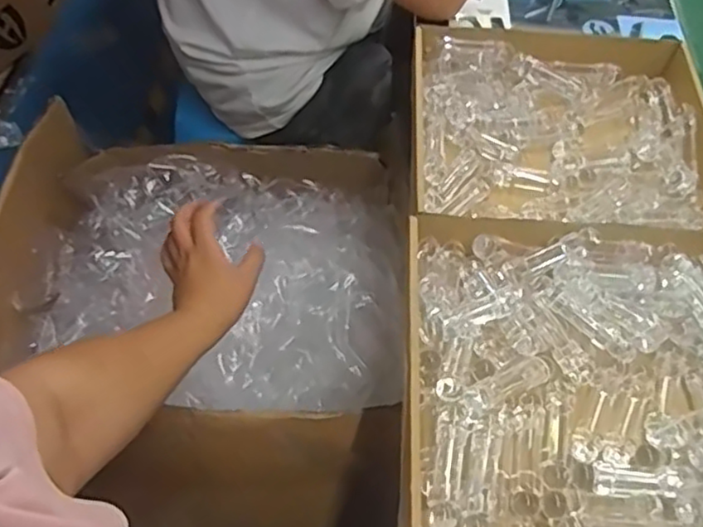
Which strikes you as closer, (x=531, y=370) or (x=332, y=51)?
(x=531, y=370)

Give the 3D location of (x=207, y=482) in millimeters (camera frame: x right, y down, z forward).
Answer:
(-151, 230, 688)

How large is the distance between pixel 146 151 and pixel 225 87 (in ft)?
0.60

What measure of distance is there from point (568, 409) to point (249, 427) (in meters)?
0.30

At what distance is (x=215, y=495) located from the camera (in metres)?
0.70

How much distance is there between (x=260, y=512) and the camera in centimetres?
71.3

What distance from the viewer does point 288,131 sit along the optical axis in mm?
974

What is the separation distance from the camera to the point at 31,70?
1765mm

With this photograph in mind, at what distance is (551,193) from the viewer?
0.66 metres

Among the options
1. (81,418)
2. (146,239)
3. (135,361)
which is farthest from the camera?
(146,239)

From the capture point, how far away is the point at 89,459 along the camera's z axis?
0.43 m

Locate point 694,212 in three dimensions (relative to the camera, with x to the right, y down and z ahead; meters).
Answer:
(0.325, -0.048, 0.616)

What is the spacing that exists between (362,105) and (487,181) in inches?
12.04

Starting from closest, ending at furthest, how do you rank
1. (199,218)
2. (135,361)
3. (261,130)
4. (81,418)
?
(81,418) < (135,361) < (199,218) < (261,130)

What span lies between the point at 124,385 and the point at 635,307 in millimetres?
420

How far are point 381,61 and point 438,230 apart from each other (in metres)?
0.46

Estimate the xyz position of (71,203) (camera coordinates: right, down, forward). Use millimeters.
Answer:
(-358, -77, 853)

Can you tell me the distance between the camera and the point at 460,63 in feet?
2.36

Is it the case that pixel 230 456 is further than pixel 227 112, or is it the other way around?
pixel 227 112

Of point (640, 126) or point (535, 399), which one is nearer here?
point (535, 399)

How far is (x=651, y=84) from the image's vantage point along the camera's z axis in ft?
2.41

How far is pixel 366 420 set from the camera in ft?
2.13

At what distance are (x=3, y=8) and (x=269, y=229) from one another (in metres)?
1.15
